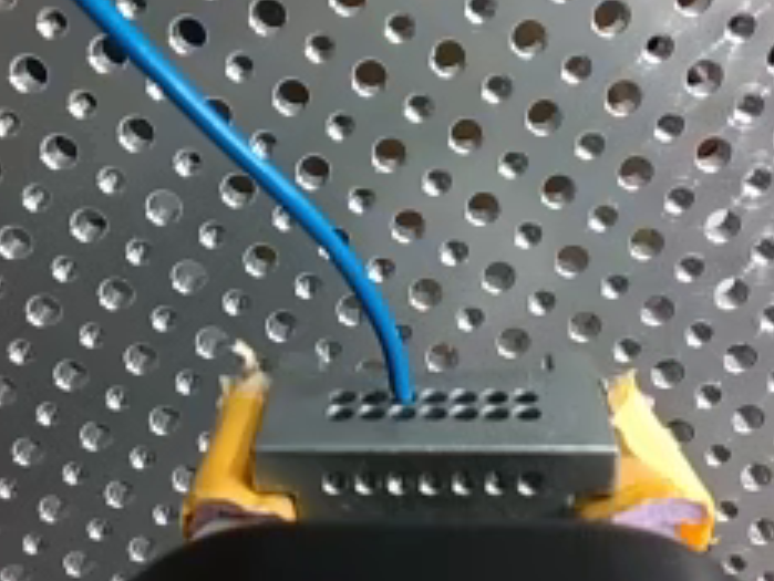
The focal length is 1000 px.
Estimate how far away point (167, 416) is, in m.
0.285
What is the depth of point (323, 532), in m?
0.083
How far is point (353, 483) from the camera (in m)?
0.114
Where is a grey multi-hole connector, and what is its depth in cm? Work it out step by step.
Location: (489, 453)
Edge pixels: (256, 442), (612, 437)
Size in the image = √((612 - 256)² + (442 - 437)²) = 356 px
Real size ≈ 4.0 cm
Distance from the camera = focal length · real size / size in the image = 1000 · 4.0 / 356 = 11.2 cm
